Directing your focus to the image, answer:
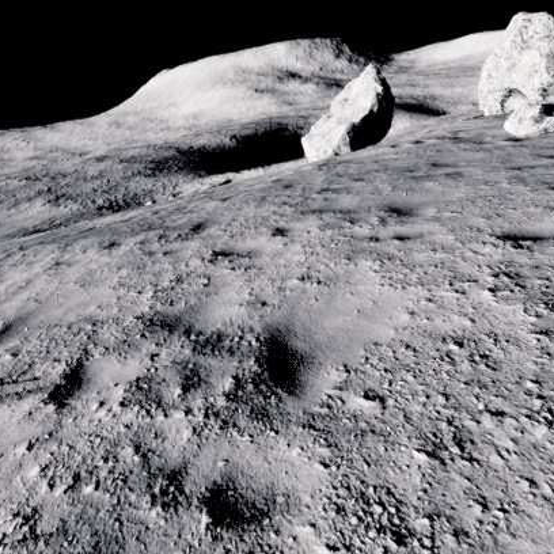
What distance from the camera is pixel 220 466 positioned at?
8.62 ft

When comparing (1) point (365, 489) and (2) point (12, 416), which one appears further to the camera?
(2) point (12, 416)

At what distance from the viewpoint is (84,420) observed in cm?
343

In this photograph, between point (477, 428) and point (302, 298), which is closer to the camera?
point (477, 428)

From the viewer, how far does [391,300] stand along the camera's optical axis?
4061 millimetres

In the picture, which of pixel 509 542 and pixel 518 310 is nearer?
pixel 509 542

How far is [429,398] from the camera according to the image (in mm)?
2723

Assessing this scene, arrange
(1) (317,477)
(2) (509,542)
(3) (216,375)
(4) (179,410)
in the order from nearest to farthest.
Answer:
1. (2) (509,542)
2. (1) (317,477)
3. (4) (179,410)
4. (3) (216,375)

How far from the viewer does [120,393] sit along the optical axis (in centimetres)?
369

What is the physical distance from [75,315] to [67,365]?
151cm

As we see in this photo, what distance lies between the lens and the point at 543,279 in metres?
3.74

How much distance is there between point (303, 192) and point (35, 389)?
7.72m

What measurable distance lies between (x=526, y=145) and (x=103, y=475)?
36.8 ft

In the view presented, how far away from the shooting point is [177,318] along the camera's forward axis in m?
4.91

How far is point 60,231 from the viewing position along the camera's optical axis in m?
22.0

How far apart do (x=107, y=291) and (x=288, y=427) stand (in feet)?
14.6

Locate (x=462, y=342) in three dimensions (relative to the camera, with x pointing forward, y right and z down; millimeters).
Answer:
(3187, 1390, 493)

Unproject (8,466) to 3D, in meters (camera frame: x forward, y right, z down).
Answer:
(3.11, -1.84, 1.30)

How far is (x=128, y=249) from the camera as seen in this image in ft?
28.3

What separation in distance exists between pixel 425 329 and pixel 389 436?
1222 millimetres

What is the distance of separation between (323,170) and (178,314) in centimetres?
1017

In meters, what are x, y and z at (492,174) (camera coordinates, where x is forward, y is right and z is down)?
(7.93, 4.05, -1.92)

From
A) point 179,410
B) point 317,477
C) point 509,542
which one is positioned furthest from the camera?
point 179,410
